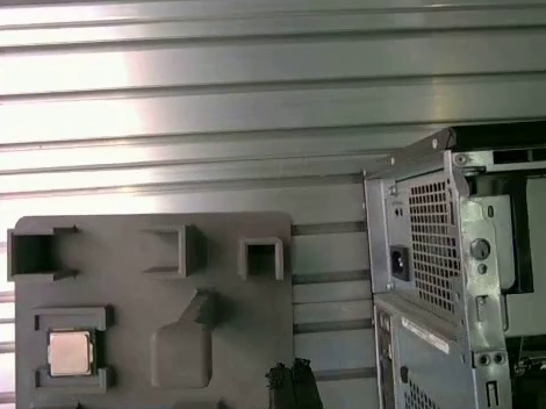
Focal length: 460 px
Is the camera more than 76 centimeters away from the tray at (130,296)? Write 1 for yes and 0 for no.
0
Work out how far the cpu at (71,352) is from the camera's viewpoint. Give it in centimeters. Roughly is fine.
34 centimeters
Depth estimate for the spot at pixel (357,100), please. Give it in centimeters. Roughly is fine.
38 centimeters
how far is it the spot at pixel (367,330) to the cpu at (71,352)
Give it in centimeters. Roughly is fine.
23 centimeters
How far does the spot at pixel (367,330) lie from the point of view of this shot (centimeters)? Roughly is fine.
38 centimeters
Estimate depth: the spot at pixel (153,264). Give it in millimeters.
362 millimeters
